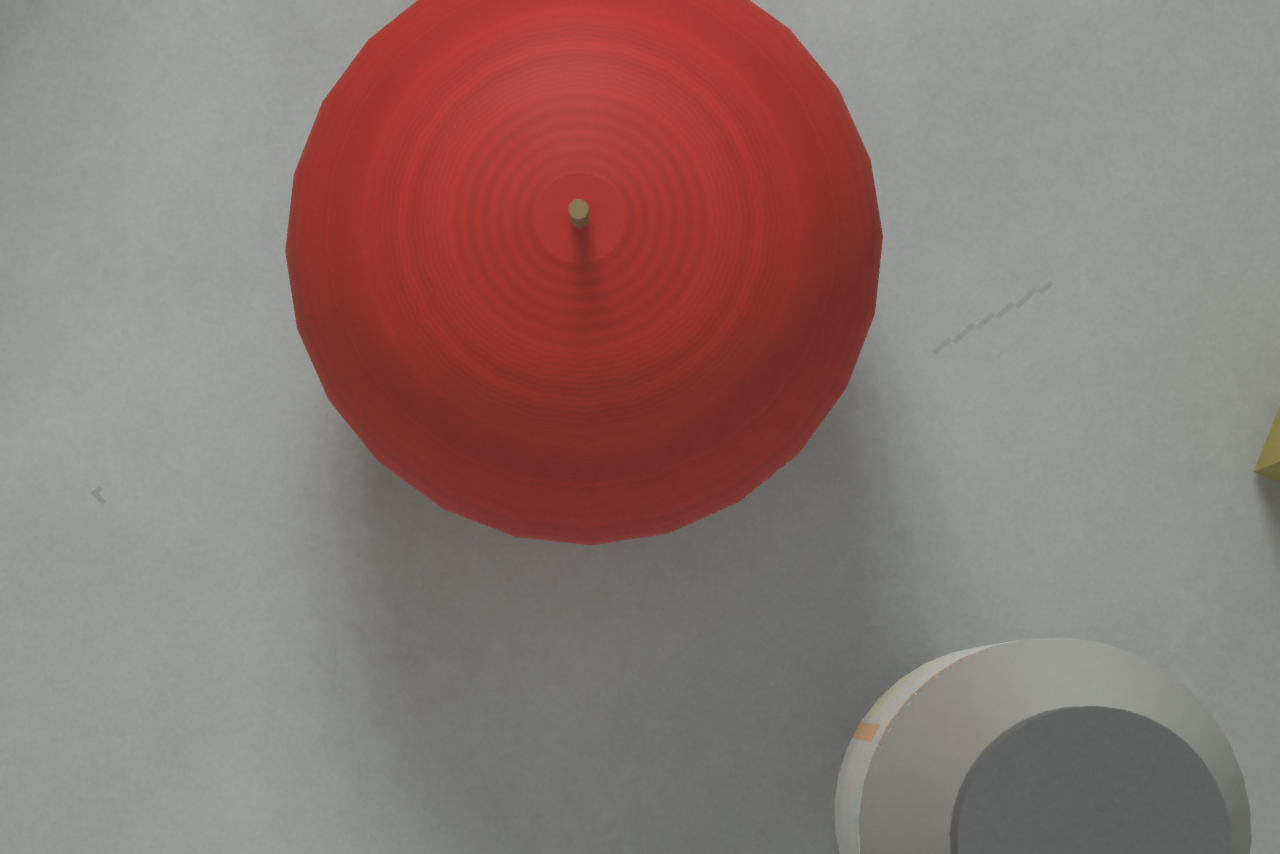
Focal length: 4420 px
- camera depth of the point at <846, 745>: 62.1 cm
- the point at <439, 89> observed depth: 56.7 cm
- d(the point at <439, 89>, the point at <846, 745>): 11.7 cm
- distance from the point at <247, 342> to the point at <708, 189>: 9.8 cm
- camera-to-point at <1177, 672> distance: 63.0 cm
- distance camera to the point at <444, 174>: 56.3 cm
